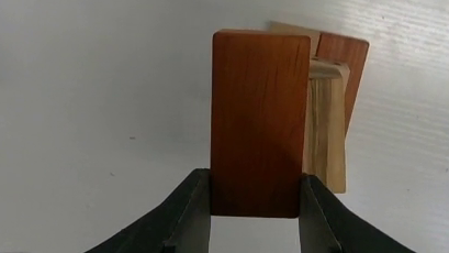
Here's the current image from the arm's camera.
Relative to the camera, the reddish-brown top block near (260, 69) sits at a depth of 5.2 inches.
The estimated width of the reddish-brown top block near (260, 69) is 1.1 inches.
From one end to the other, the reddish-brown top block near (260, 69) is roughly 2.3 inches.
